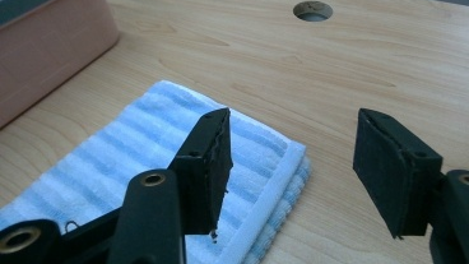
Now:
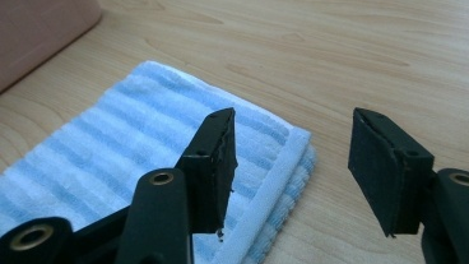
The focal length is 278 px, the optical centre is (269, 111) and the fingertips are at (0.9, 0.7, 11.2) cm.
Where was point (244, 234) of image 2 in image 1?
[247, 233]
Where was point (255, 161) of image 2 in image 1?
[257, 170]
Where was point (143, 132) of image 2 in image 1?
[159, 143]
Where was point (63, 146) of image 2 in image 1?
[90, 155]
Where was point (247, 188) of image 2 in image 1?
[250, 194]
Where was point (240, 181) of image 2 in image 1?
[244, 188]
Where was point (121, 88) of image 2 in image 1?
[139, 105]
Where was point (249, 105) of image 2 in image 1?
[252, 121]
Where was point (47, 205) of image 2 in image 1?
[79, 206]
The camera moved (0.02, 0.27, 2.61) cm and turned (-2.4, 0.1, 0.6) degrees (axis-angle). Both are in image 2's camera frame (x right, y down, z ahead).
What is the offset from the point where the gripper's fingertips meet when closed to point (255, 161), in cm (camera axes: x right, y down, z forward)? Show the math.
Same point in image 1: (257, 170)
Lens distortion: small
With the camera's turn undone = (257, 170) rotated by (2.4, -0.1, -0.6) degrees = (257, 158)
Shift in y = 158 - 161 = -3 px, too small to triangulate
Estimated depth: about 16.0 cm
Right of the camera = (x - centre x) * depth / focal length = (255 - 269) * 16.0 / 278 = -0.8 cm
Down from the camera = (y - centre y) * depth / focal length = (161 - 111) * 16.0 / 278 = 2.9 cm
From the fingertips = (right, down, depth) - fingertips = (-0.8, 2.9, 16.0) - (0.9, 0.7, 11.2) = (-1.7, 2.2, 4.8) cm
Is that point where the fingertips would close? no
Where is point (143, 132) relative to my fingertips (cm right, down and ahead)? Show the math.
Same point in image 1: (159, 143)
Lens distortion: small
With the camera's turn undone = (159, 143) rotated by (2.4, -0.1, -0.6) degrees = (159, 132)
Shift in x = 159 - 143 = 16 px
Pixels from centre = 159 - 269 = -110 px
Depth = (focal length * move right - pixels from centre * move ahead) / shift = (278 * 0.02 - (-110) * 2.61) / 16 = (5.56 - (-287.1)) / 16 = 292.66 / 16 = 18.3 cm
Right of the camera = (x - centre x) * depth / focal length = (143 - 269) * 18.3 / 278 = -8.3 cm
Down from the camera = (y - centre y) * depth / focal length = (132 - 111) * 18.3 / 278 = 1.4 cm
From the fingertips = (right, down, depth) - fingertips = (-8.3, 1.4, 18.3) - (0.9, 0.7, 11.2) = (-9.2, 0.7, 7.1) cm
Is that point where the fingertips would close? no
